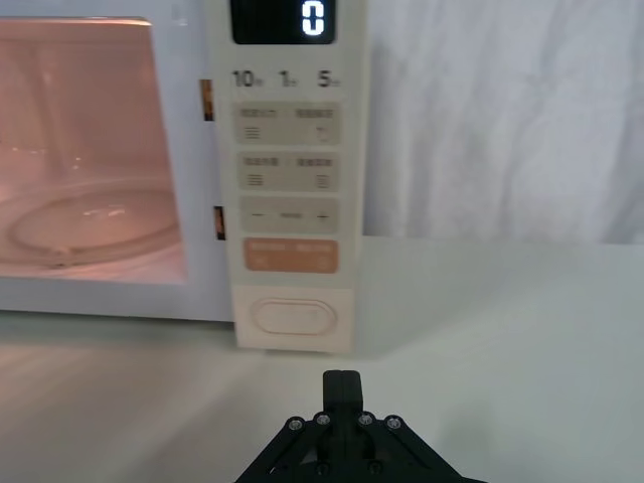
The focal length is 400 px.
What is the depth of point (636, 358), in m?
0.29
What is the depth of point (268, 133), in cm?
21.6
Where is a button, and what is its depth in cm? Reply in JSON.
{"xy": [276, 316], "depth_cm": 26.6}
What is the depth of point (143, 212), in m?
0.41
